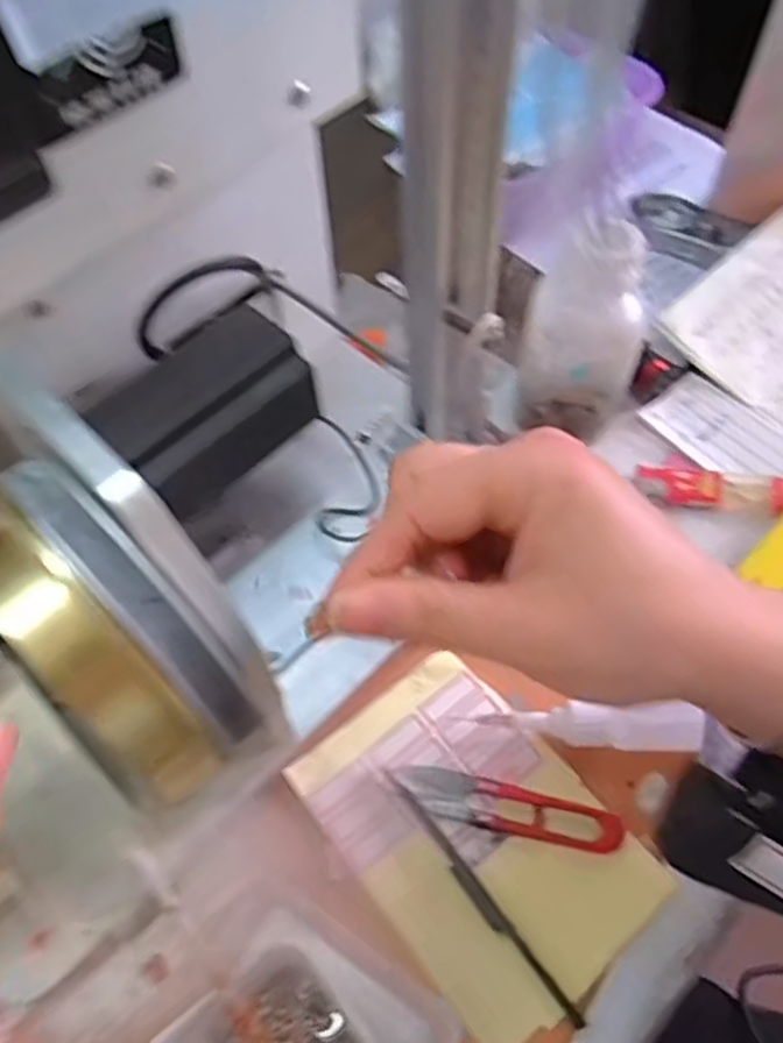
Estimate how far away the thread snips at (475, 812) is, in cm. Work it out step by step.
Opposite edges: (394, 783), (625, 837)
True size across the line of sight ≈ 11.0 cm
Apparent size = sqrt((625 - 394)^2 + (837 - 783)^2) = 237 px
Focal length ≈ 790 px
Distance from the camera = focal length * true size / apparent size = 790 * 11.0 / 237 = 36.7 cm
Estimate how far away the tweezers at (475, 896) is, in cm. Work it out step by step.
Opposite edges: (403, 770), (575, 1027)
True size across the line of sight ≈ 13.6 cm
Apparent size = sqrt((575 - 403)^2 + (1027 - 770)^2) = 309 px
Distance from the camera = focal length * true size / apparent size = 790 * 13.6 / 309 = 34.8 cm
